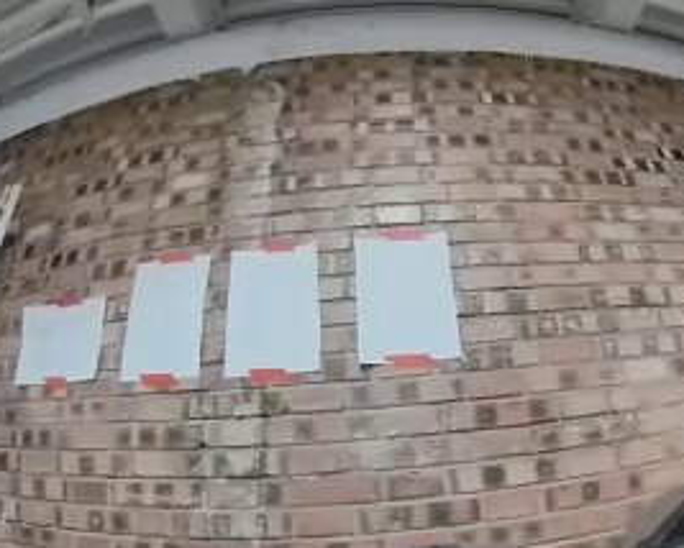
* **larger camera distance pixel (x=631, y=67) or pixel (x=636, y=241):** pixel (x=631, y=67)
* **depth excess of pixel (x=447, y=78) over pixel (x=567, y=277) (cm):** 34.8
* **pixel (x=485, y=231) depth (cm):** 87.8
